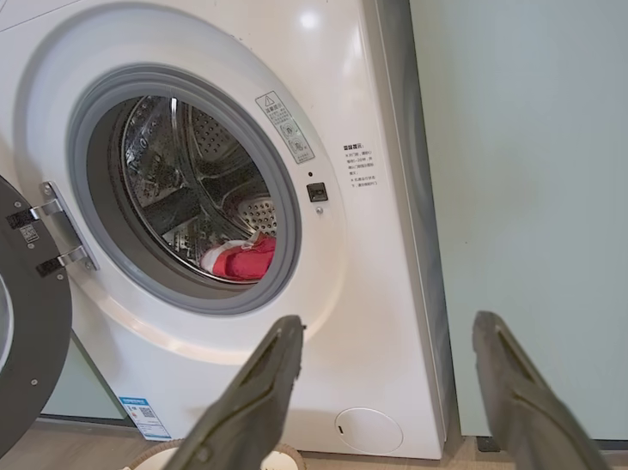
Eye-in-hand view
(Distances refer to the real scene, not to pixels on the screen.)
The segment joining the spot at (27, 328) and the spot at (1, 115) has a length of 27.5 centimetres.
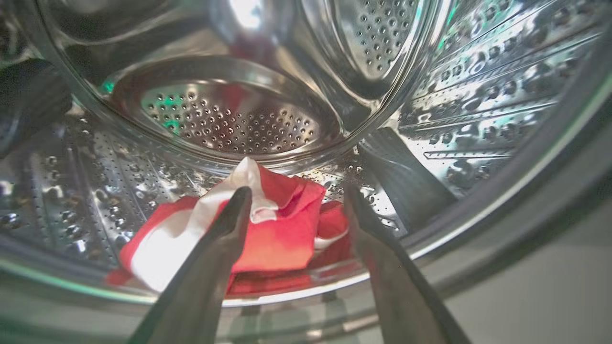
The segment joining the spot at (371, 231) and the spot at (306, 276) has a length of 13.2 centimetres.
